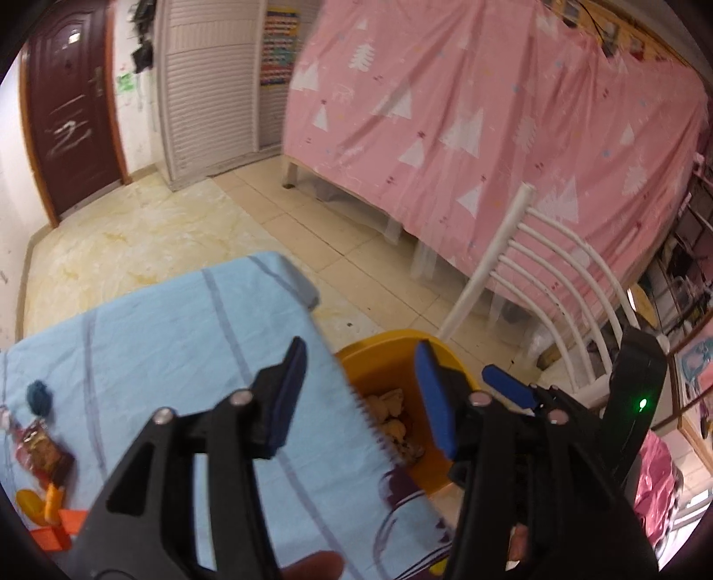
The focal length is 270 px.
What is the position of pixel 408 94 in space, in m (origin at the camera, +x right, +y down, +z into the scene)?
(0.217, -0.853, 1.029)

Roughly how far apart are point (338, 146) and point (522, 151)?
3.022 ft

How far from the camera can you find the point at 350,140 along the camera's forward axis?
1293mm

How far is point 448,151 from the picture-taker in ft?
3.435

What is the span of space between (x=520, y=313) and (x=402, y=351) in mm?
1195

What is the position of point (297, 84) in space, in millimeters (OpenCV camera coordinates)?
(-375, -1165, 1285)

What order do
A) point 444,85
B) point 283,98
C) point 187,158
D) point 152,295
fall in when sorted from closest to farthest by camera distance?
point 152,295
point 444,85
point 187,158
point 283,98

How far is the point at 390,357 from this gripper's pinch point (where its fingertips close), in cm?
29.7

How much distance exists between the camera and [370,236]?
1.574m

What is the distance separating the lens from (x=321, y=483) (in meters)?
0.155

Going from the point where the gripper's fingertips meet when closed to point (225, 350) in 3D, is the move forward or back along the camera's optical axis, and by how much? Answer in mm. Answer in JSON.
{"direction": "forward", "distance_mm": 83}

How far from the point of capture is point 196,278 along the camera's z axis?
25.6cm

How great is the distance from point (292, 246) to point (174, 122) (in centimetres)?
125.2

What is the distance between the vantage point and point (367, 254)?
147.2 cm

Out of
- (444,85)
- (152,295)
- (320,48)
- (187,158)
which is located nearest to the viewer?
(152,295)

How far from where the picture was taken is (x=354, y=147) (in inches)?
51.28

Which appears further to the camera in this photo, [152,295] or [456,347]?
[456,347]

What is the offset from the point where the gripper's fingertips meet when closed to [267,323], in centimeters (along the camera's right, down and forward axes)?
(-8.5, 0.4, 10.8)

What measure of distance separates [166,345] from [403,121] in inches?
49.62

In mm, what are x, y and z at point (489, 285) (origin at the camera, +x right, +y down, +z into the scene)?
(563, 16, 1115)

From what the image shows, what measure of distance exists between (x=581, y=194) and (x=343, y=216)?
1328mm

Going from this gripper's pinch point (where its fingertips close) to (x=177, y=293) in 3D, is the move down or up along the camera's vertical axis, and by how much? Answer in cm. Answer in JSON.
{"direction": "up", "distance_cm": 2.2}

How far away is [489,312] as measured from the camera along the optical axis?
1260 mm

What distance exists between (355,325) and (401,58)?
1250mm

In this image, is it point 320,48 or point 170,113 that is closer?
point 320,48

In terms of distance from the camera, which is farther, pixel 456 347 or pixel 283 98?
pixel 283 98

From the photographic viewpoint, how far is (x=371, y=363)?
0.402m
